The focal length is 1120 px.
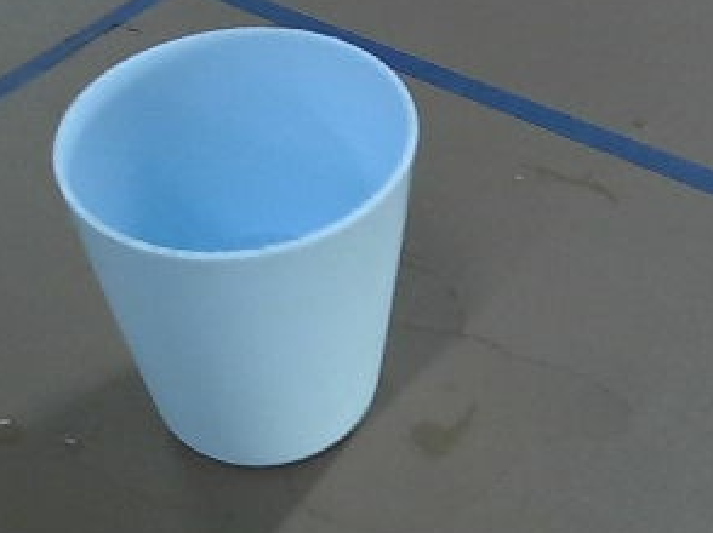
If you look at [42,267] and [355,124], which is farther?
[42,267]

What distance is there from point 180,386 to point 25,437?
0.184ft

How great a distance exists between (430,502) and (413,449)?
0.62 inches

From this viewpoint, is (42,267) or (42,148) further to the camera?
(42,148)

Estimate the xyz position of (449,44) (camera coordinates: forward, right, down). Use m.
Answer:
(0.393, 0.032, -0.077)

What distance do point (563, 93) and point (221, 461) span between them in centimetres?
17.6

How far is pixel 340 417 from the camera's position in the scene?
0.874 ft

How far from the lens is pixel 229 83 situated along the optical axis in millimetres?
246

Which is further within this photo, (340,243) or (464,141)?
(464,141)

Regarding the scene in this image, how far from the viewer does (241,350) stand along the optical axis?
232mm

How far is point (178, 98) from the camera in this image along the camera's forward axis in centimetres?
24.4

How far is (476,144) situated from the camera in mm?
355

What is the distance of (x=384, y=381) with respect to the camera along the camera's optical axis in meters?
0.29

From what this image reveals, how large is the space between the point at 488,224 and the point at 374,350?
0.264 ft

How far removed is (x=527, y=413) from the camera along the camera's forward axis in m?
0.28

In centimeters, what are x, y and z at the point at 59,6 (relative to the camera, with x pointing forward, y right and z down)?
(42.4, -11.3, -9.9)

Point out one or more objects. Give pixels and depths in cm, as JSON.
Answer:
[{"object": "light-blue cup", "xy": [238, 260], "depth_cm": 21.0}]

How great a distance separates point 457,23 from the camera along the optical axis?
0.40 metres
